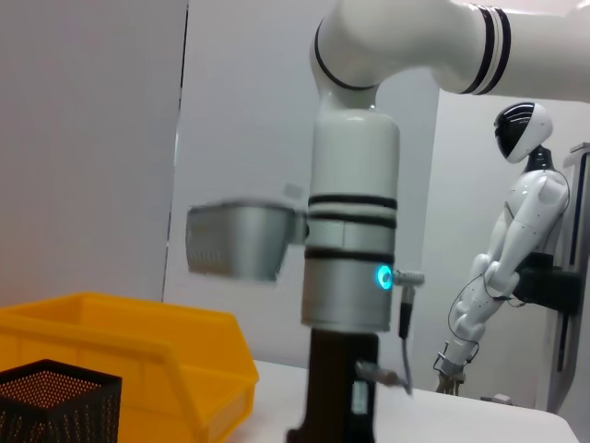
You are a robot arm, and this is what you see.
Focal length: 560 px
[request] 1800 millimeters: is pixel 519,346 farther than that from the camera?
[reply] yep
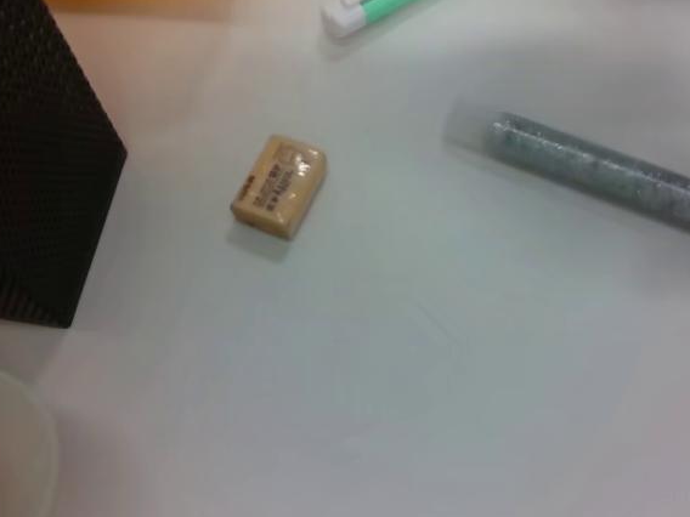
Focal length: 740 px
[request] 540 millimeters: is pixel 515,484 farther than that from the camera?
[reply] nope
